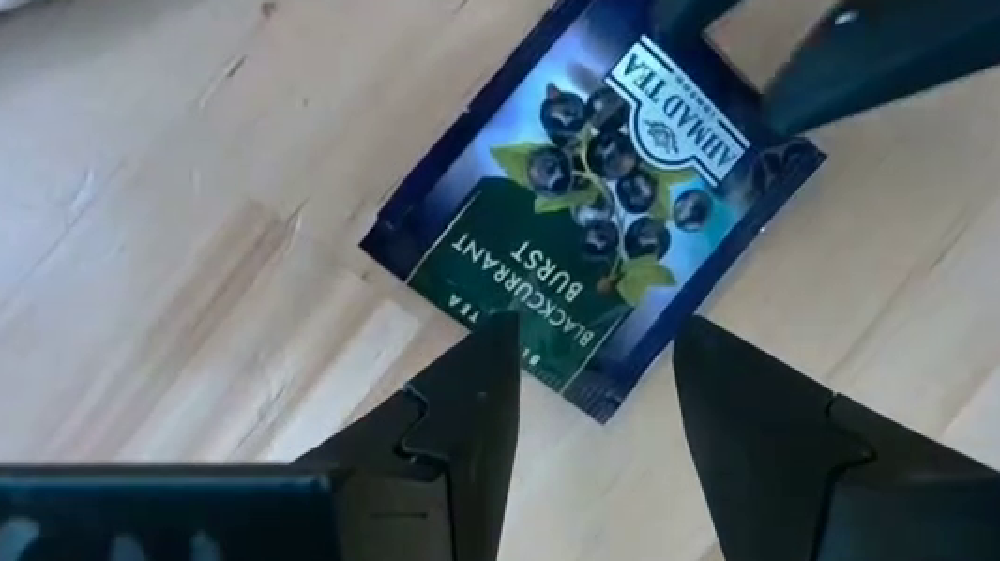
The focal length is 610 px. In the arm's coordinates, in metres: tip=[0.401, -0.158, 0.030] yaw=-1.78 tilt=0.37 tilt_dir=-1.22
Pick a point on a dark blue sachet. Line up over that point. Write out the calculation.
Dark blue sachet: at (588, 244)
Going straight down, the gripper lands at: (575, 319)
Gap right in the image ≈ 0.002 m
Gap up in the image ≈ 0.016 m
Image right, in the arm's axes = (cos(yaw), sin(yaw)) = (cos(-1.78), sin(-1.78)) = (-0.208, -0.978)
Image up, in the arm's axes = (-sin(yaw), cos(yaw)) = (0.978, -0.208)
Move = gap right * image right + gap up * image up = 0.002 * (-0.208, -0.978) + 0.016 * (0.978, -0.208) = (0.015, -0.005) m
New position = tip + move = (0.401, -0.158) + (0.015, -0.005) = (0.416, -0.163) m
Length of the move = sqrt(0.015^2 + (-0.005)^2) = 0.016 m
Lined up already (within 0.02 m)? 0.016 < 0.02, so yes
